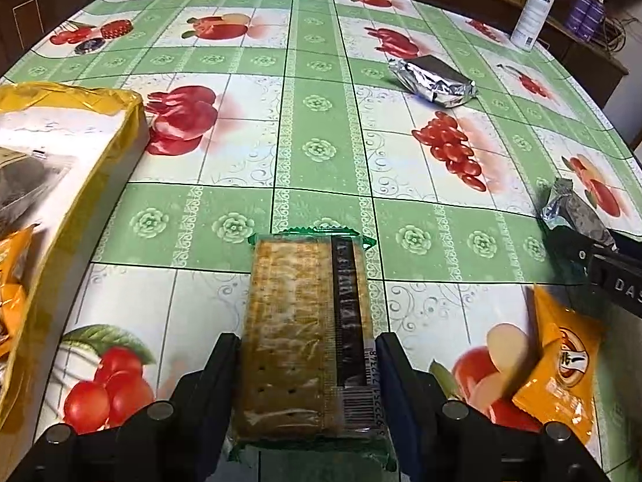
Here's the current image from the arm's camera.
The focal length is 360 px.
In this photo, of the cracker pack at pixel (310, 333) and the orange snack packet at pixel (561, 362), the one closer to the camera is the cracker pack.
From the image, the width of the cracker pack at pixel (310, 333) is estimated at 4.4 centimeters.
The distance between the lens and the yellow tray at pixel (33, 240) is 16.8 centimeters.
